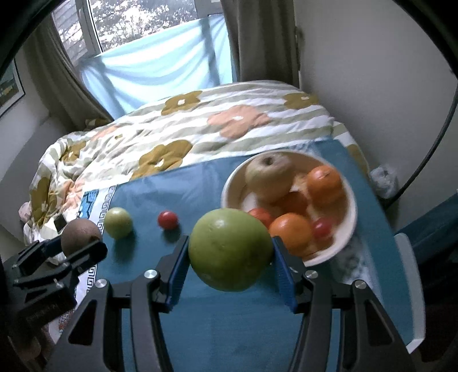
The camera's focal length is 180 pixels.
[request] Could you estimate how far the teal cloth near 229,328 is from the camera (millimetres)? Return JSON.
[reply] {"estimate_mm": 172}
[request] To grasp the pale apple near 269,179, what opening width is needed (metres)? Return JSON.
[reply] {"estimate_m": 0.073}
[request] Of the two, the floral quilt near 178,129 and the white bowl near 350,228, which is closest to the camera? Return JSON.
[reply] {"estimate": "white bowl"}
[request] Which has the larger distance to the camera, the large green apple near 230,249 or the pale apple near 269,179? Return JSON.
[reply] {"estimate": "pale apple"}
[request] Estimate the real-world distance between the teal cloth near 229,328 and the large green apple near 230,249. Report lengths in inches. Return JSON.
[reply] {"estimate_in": 6.4}
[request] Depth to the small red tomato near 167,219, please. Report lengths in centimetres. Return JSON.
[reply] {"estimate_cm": 25.7}
